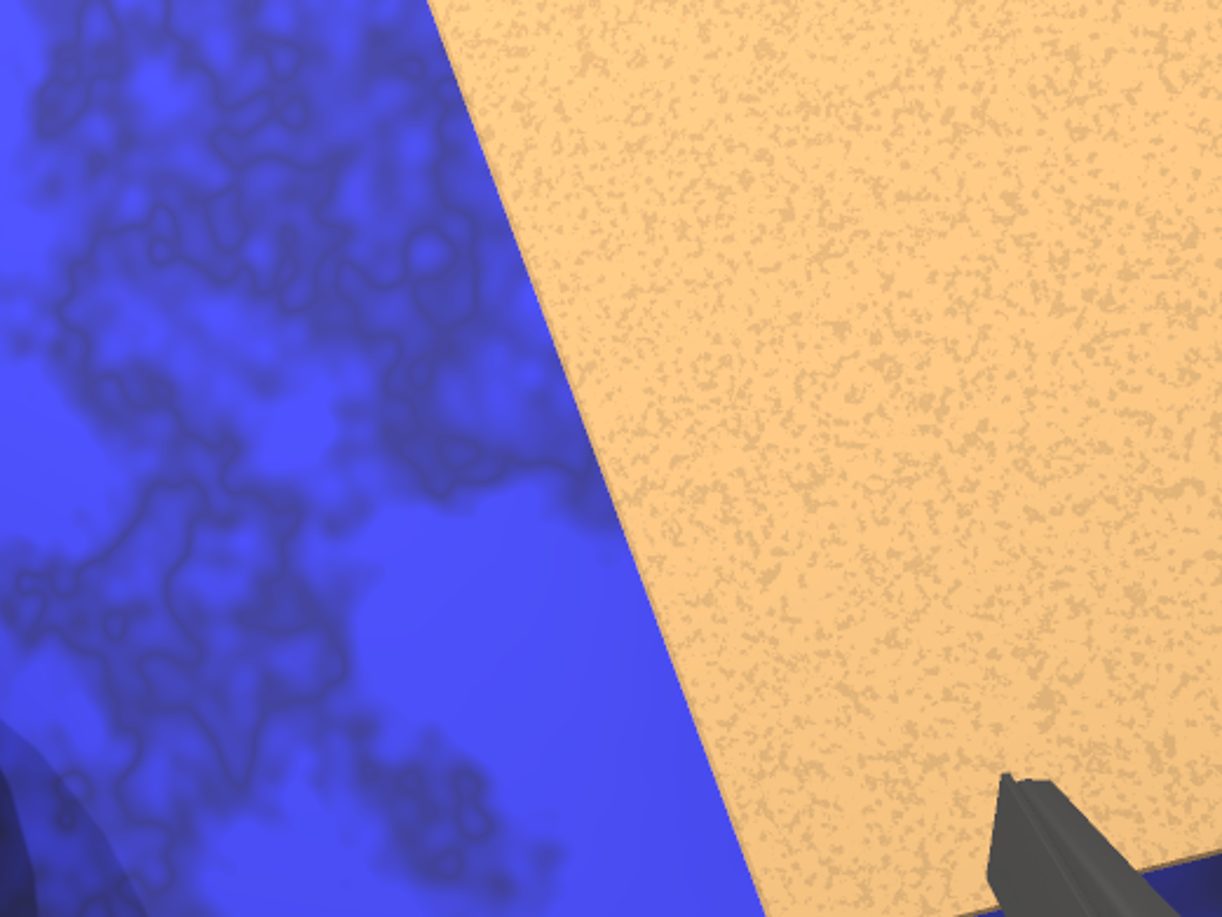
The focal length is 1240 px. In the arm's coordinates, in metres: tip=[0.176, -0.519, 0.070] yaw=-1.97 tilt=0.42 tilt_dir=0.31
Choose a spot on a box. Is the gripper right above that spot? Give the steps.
Box: pixel (974, 374)
Going straight down, the gripper lands at: (591, 691)
Offset right in the image ≈ 0.047 m
Offset up in the image ≈ 0.041 m
Image right, in the arm's axes = (cos(yaw), sin(yaw)) = (cos(-1.97), sin(-1.97)) = (-0.389, -0.921)
Image up, in the arm's axes = (-sin(yaw), cos(yaw)) = (0.921, -0.389)
Move = offset right × image right + offset up × image up = 0.047 × (-0.389, -0.921) + 0.041 × (0.921, -0.389) = (0.019, -0.059) m
Target = tip + move = (0.176, -0.519) + (0.019, -0.059) = (0.195, -0.578) m
Length of the move = √(0.019² + (-0.059)²) = 0.062 m
Lined up (within 0.02 m)? 0.062 ≥ 0.02, so no
